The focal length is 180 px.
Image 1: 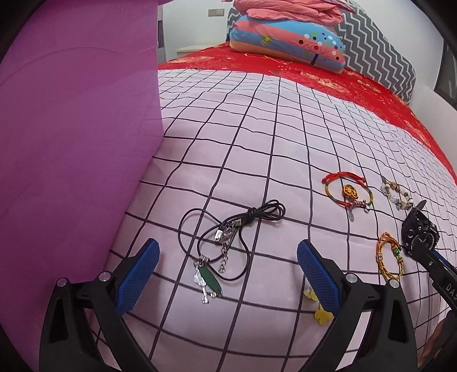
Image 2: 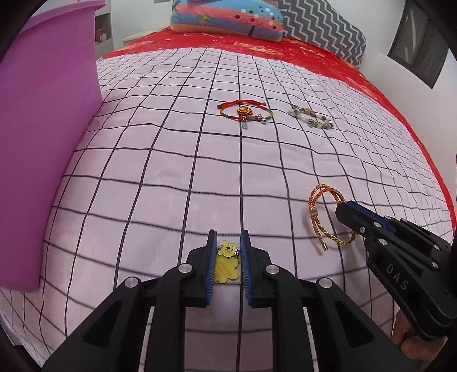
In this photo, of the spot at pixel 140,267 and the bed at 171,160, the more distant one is the bed at 171,160.
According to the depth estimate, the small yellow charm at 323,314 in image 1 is 9.5 centimetres from the camera.
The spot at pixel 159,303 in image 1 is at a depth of 9.8 centimetres.
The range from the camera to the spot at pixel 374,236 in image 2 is 8.5 centimetres.
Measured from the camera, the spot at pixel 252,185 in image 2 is 16.4 centimetres away.
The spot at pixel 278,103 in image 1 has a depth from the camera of 28.8 centimetres.
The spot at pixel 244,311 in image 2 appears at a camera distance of 10.5 centimetres.
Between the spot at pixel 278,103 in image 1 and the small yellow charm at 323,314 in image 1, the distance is 32.2 centimetres.
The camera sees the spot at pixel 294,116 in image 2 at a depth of 24.3 centimetres.
